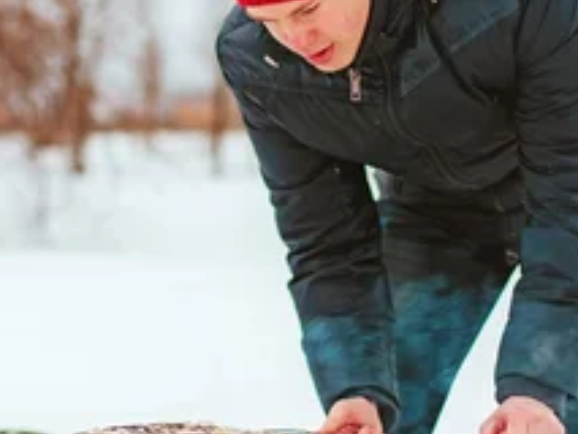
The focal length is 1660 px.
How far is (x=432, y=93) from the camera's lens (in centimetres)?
291

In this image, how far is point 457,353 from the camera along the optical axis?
134 inches

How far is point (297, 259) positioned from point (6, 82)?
9.15 metres

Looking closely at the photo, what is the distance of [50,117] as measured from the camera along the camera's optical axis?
41.5 ft

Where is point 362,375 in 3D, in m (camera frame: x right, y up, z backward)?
(0.14, -0.30, -3.12)

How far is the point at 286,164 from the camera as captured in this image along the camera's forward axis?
3201mm

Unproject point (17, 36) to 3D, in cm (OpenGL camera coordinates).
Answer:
(-198, 132, -1202)

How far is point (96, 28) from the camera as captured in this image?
61.0 ft

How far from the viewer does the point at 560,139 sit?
115 inches

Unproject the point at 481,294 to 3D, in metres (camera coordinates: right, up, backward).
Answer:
(0.39, -0.16, -3.42)

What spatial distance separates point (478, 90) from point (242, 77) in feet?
1.42

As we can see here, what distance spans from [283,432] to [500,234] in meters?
0.76

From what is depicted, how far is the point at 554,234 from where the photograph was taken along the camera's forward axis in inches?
115

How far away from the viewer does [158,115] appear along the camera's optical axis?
772 inches

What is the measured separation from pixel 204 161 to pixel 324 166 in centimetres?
2220

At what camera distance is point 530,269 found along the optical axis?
9.68ft
